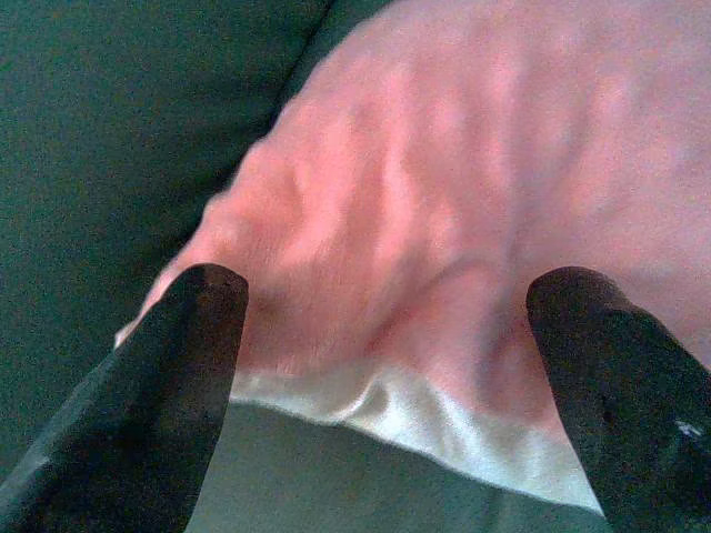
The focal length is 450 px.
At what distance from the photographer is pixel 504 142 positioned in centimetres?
11.9

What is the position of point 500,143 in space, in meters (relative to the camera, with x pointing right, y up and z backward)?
(0.038, 0.033, -0.119)

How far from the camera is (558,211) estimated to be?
113 millimetres

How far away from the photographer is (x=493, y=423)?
100 mm

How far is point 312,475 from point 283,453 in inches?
0.53

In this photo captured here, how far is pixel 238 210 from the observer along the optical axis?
0.121m

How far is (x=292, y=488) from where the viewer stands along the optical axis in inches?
6.44

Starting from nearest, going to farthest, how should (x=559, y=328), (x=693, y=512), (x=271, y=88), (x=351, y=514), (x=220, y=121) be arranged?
1. (x=693, y=512)
2. (x=559, y=328)
3. (x=351, y=514)
4. (x=220, y=121)
5. (x=271, y=88)

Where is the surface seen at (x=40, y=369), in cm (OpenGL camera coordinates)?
(-11.0, -3.5, -15.5)

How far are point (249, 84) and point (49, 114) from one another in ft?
0.362

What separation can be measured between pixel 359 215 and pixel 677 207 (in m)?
0.076

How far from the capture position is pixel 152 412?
0.062 m

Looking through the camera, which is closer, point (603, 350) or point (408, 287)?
point (603, 350)

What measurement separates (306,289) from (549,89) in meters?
0.087

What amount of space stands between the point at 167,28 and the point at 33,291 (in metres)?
0.123

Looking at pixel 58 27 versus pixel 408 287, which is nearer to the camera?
pixel 408 287

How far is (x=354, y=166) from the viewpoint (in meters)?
0.121

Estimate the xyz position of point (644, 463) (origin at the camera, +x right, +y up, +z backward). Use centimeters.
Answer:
(4.0, -2.8, -6.3)

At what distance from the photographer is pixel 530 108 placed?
122mm

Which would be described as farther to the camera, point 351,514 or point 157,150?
point 157,150

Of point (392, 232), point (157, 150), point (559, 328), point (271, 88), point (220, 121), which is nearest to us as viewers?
point (559, 328)

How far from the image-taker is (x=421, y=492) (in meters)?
0.159

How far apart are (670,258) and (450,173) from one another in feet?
0.181
